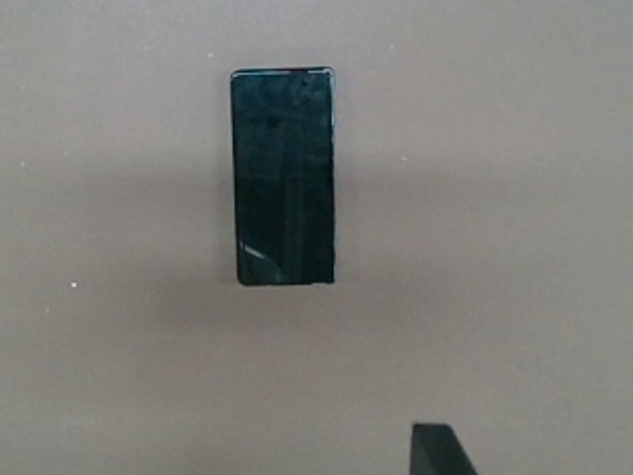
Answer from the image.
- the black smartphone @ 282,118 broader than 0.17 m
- No
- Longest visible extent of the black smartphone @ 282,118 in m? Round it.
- 0.16 m
